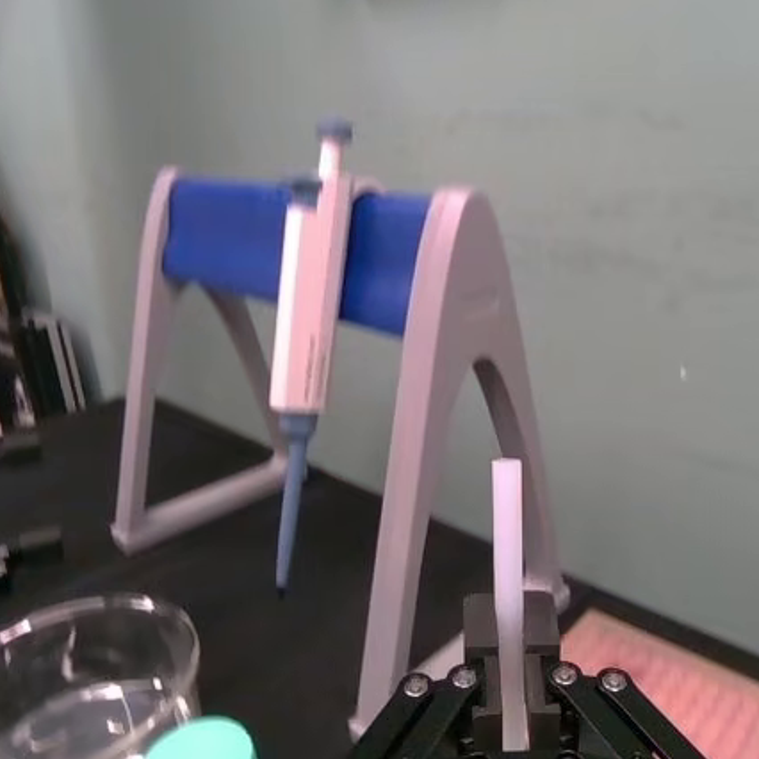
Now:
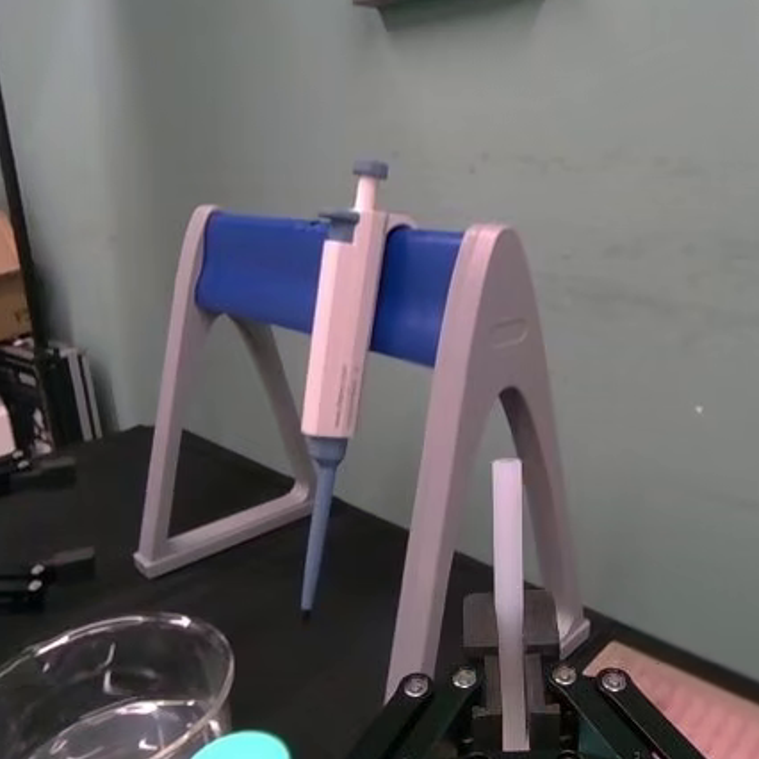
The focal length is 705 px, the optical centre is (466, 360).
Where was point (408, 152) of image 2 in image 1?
[385, 111]
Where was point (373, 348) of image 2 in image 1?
[342, 317]
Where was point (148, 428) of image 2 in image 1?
[122, 401]
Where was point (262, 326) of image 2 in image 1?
[234, 295]
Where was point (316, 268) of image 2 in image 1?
[280, 236]
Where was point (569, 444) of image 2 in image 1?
[552, 408]
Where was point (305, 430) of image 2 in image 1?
[274, 403]
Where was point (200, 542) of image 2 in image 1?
[177, 514]
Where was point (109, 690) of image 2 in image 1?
[71, 676]
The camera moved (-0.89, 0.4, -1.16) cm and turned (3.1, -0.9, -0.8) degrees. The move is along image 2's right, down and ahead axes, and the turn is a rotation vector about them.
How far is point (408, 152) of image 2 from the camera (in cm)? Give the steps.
Match in image 1: (385, 111)
Lens distortion: small
Without the rotation = (385, 111) rotated by (-3.1, 0.9, 0.8) degrees = (401, 153)
Parallax in x = 401 − 408 = -7 px, too small to triangulate
Estimated depth ≈ 85.2 cm
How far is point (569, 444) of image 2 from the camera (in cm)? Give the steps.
Match in image 1: (552, 408)
Lens distortion: small
Without the rotation = (552, 408) rotated by (-3.1, 0.9, 0.8) degrees = (563, 448)
Parallax in x = 563 − 569 = -6 px, too small to triangulate
Estimated depth ≈ 79.9 cm
